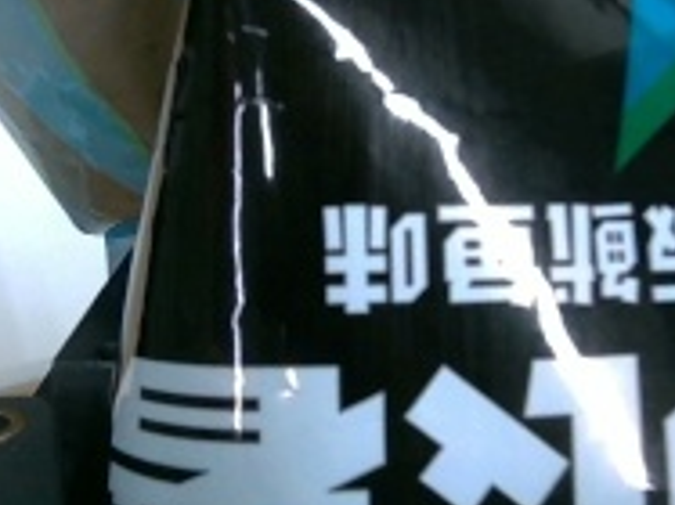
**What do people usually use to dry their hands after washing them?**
A towel

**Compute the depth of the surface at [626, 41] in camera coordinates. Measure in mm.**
65

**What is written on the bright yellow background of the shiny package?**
The package's background is black rather than yellow, and it has large Chinese-style characters printed on it.

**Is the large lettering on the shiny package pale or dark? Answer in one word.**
Pale

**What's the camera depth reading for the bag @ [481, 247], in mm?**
63

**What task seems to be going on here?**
The robot or gripper seems to be moving in close to a shiny printed package, perhaps to pick it up.

